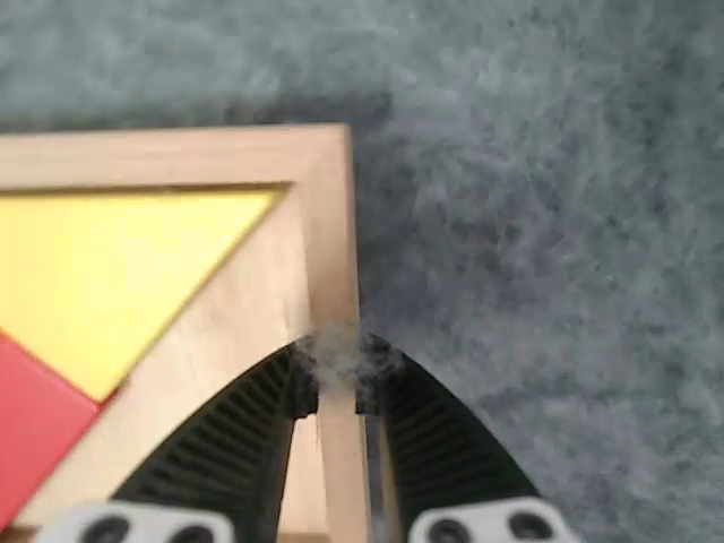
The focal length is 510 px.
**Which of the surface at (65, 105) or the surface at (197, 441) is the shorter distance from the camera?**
the surface at (197, 441)

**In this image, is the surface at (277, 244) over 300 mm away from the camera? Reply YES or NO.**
NO

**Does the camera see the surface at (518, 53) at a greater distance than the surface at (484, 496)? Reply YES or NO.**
YES

